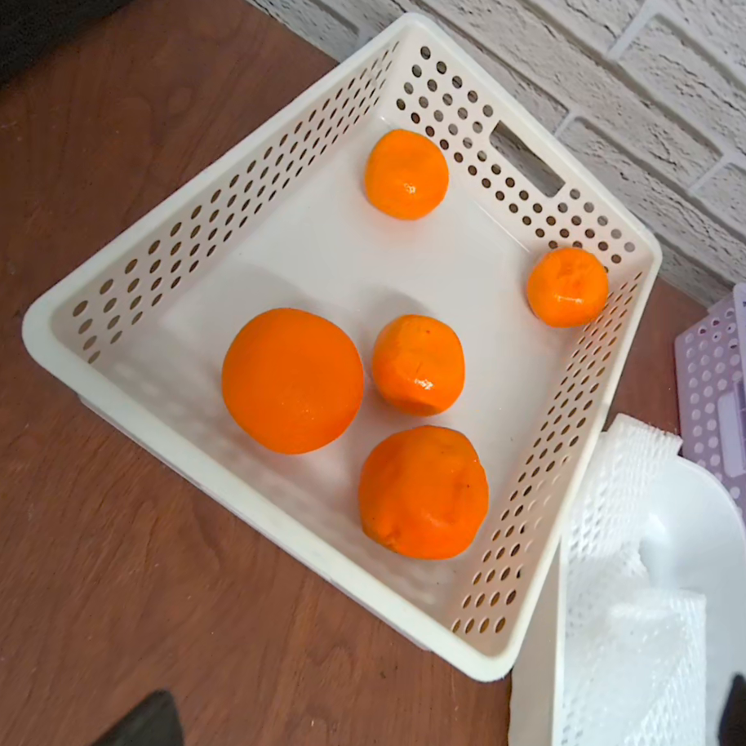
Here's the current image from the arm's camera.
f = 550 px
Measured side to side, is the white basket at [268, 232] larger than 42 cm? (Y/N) N
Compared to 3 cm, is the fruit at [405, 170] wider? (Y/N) Y
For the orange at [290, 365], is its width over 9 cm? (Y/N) N
